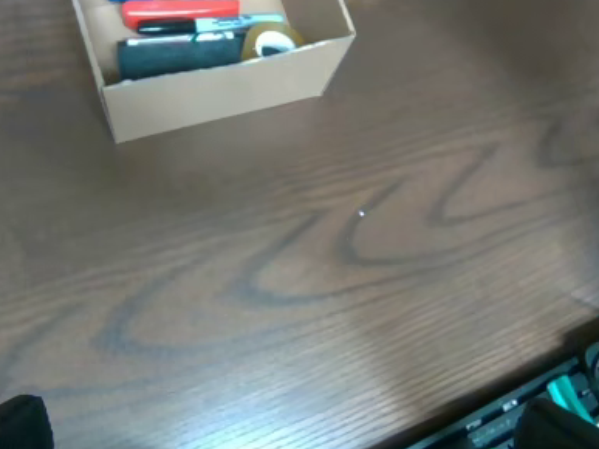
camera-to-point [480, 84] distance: 52.2 cm.
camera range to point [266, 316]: 41.7 cm.
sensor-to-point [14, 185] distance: 39.5 cm.
